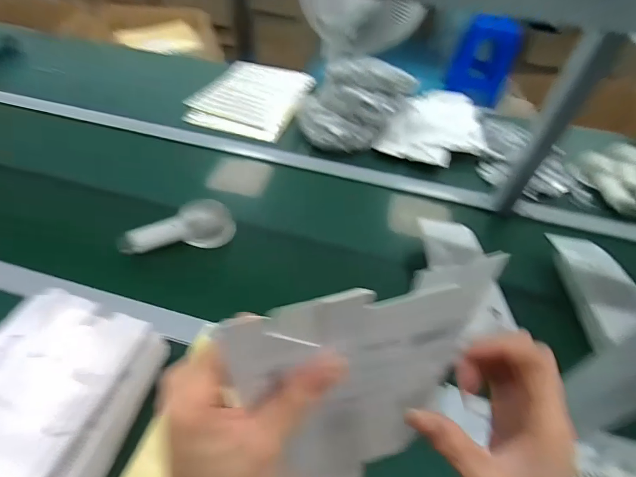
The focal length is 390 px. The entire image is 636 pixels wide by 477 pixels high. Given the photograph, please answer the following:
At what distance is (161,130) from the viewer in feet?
2.983

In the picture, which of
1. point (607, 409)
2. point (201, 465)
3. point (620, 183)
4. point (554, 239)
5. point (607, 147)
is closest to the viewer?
point (201, 465)

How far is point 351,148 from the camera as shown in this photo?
860 mm

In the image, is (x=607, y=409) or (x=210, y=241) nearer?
(x=607, y=409)

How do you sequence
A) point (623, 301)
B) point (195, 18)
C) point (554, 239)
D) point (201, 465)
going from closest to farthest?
point (201, 465) < point (623, 301) < point (554, 239) < point (195, 18)

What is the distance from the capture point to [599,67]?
573 millimetres

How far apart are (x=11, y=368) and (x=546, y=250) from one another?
77.1cm

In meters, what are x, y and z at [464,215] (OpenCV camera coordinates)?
(0.297, -0.047, 0.817)

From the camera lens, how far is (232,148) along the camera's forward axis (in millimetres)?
907

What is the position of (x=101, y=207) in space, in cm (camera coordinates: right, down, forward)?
(-48.7, -6.9, 83.3)

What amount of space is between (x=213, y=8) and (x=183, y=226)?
1.949m

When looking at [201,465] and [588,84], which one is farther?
[588,84]

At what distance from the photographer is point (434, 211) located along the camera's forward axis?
0.861m

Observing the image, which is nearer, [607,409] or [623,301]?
[607,409]

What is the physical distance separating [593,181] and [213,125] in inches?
32.69

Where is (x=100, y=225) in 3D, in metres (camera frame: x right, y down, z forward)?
(-0.486, -0.030, 0.829)

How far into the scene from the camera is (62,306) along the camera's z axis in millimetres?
438

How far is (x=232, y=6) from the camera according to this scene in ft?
6.706

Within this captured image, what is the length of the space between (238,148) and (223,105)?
0.340 ft

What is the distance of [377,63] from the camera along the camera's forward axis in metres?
0.846

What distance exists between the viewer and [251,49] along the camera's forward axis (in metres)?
2.175

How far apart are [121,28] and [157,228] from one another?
1360mm

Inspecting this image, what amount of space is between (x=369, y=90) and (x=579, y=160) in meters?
0.490
